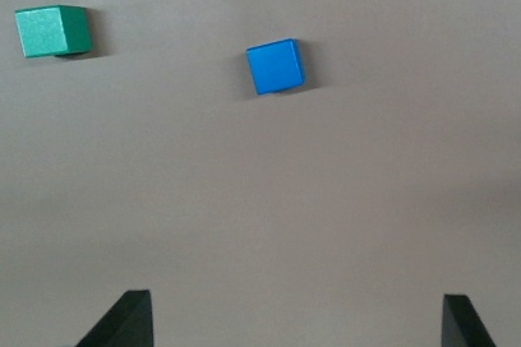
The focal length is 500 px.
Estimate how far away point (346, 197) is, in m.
0.587
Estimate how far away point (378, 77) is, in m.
0.561
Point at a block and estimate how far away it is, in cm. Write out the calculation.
Location: (52, 31)
Edges: (50, 7), (56, 55)
Apparent size = √((56 - 50)² + (55 - 7)²) = 48 px
Physical size ≈ 4.9 cm
Distance from the camera = focal length × physical size / apparent size = 500 × 4.9 / 48 = 51.0 cm
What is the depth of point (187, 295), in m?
0.613
